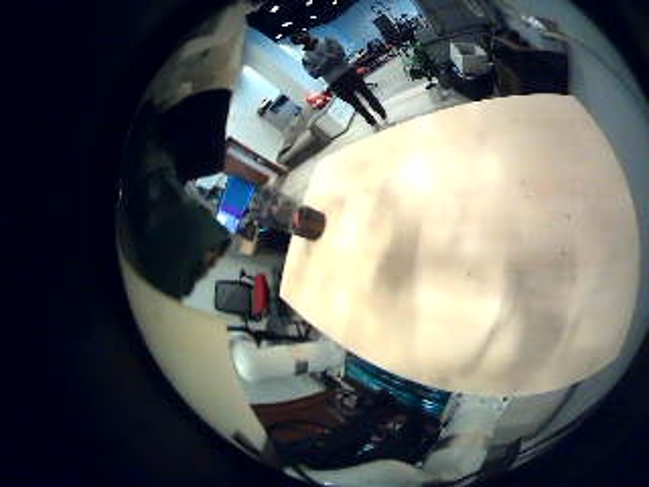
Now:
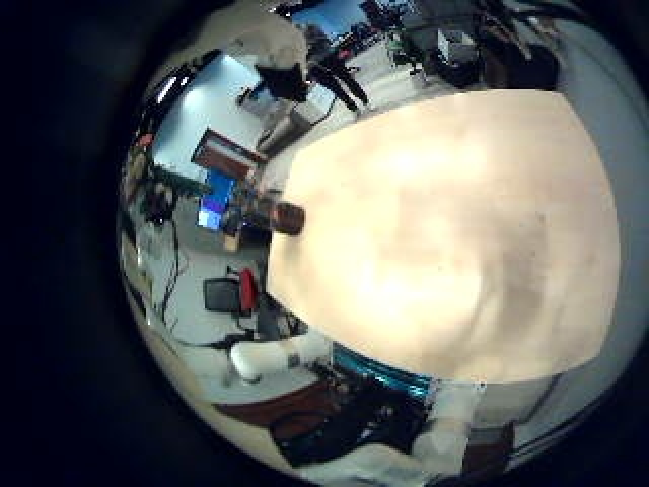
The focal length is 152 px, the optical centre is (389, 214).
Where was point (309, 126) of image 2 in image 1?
[328, 140]
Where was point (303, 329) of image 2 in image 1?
[314, 337]
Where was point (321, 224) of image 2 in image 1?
[341, 230]
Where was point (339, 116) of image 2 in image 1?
[358, 130]
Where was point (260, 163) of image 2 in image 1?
[281, 174]
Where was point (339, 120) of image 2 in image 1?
[358, 134]
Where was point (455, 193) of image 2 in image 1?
[477, 197]
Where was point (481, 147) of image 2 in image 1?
[501, 151]
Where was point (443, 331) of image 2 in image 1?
[464, 341]
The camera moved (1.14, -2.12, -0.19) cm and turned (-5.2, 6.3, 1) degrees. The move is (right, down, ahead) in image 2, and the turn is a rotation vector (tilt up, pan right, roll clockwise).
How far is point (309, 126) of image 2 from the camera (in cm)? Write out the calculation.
Same point in image 1: (328, 140)
Lens distortion: too large to triangulate
Depth by eye ≈ 245.7 cm
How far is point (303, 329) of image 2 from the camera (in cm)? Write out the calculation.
Same point in image 1: (314, 337)
Lens distortion: too large to triangulate
Depth by eye ≈ 128.8 cm
